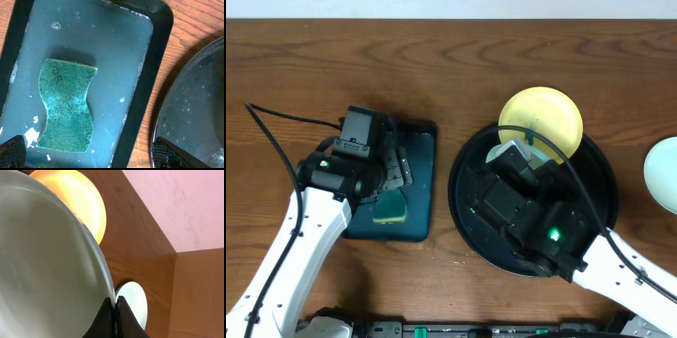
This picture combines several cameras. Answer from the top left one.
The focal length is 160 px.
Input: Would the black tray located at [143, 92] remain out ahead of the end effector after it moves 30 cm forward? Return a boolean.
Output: False
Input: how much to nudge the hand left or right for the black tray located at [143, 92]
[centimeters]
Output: Right by 7.9 cm
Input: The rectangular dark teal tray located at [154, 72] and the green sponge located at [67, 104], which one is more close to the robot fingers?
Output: The green sponge
